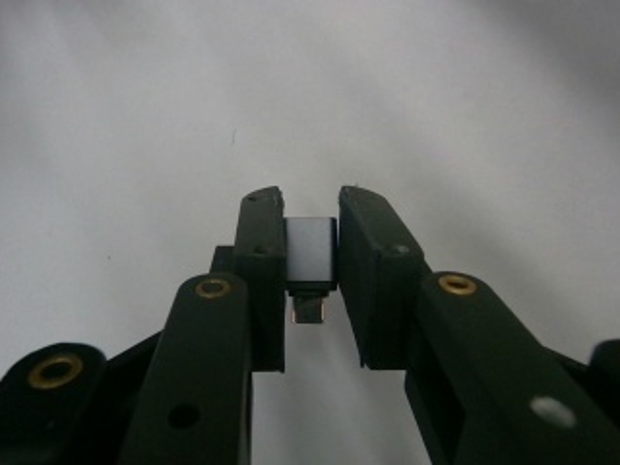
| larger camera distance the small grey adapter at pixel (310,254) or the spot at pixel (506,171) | the spot at pixel (506,171) |
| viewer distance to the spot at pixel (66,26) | 186 millimeters |
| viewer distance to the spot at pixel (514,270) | 124 millimeters |
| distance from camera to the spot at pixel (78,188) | 160 millimeters |
